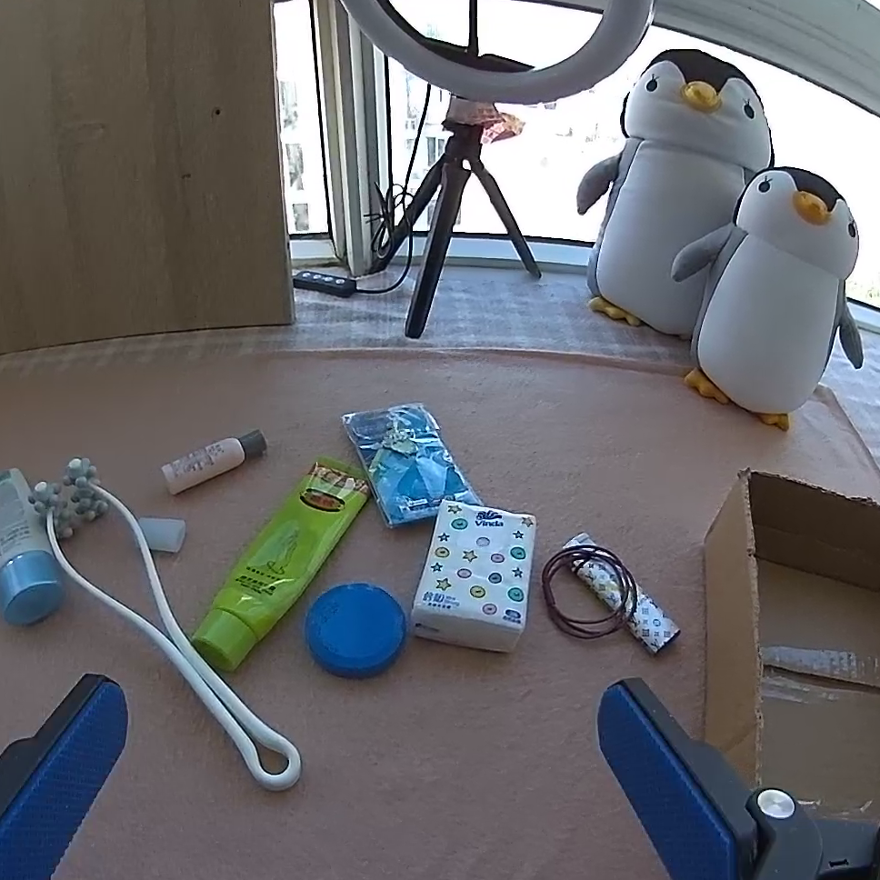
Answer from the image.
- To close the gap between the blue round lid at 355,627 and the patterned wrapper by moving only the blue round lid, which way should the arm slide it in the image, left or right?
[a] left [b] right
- b
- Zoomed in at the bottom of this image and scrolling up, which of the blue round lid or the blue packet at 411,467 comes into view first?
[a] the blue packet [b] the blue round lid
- b
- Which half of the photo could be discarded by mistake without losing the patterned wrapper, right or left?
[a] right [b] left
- b
